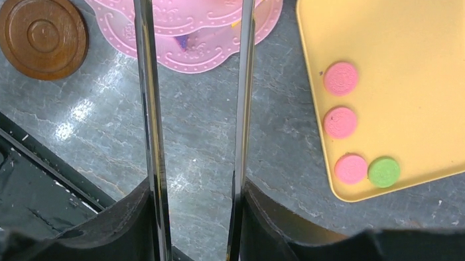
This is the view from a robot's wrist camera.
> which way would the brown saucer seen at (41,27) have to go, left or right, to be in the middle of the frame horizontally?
right
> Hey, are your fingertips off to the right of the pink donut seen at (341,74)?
no
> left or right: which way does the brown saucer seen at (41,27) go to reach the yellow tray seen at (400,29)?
right
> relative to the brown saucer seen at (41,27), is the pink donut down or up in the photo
down
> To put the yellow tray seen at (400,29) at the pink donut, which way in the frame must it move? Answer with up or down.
down
